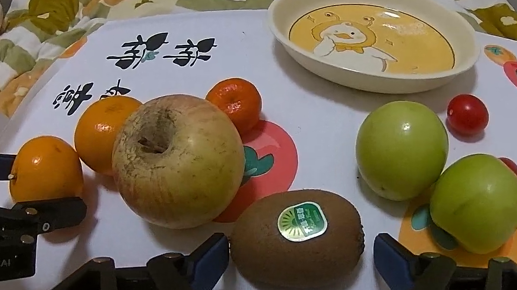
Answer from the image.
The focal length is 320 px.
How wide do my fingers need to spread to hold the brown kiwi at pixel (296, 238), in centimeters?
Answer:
My estimate is 5.7 cm.
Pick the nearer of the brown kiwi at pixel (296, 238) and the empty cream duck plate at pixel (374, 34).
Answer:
The brown kiwi, by the look of it.
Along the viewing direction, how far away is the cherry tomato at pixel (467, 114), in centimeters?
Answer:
I'd say 20.5 cm.
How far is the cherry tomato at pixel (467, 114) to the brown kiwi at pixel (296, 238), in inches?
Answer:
Best guess: 6.3 in.
